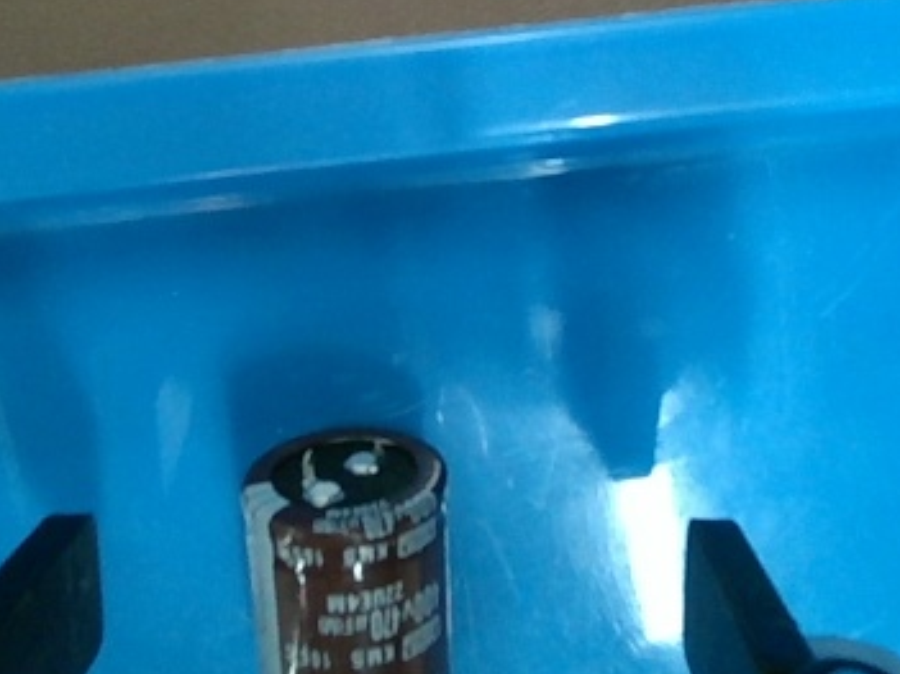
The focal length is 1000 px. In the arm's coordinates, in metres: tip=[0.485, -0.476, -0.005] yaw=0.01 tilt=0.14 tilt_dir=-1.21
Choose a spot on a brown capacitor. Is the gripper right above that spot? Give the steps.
Brown capacitor: pixel (355, 603)
Where the gripper would land: (391, 576)
Gap right in the image: about -0.004 m
Gap up in the image: about 0.014 m, ignoring height (the point only appears below the landing spot because of the viewpoint)
Image right, in the arm's axes = (cos(yaw), sin(yaw)) = (cos(0.01), sin(0.01)) = (1.000, 0.010)
Image up, in the arm's axes = (-sin(yaw), cos(yaw)) = (-0.010, 1.000)
Move = gap right * image right + gap up * image up = -0.004 * (1.000, 0.010) + 0.014 * (-0.010, 1.000) = (-0.004, 0.014) m
Goal = tip + move = (0.485, -0.476) + (-0.004, 0.014) = (0.481, -0.462) m
Distance to move = sqrt((-0.004)^2 + 0.014^2) = 0.015 m
Lined up (within 0.02 m)? 0.015 < 0.02, so yes
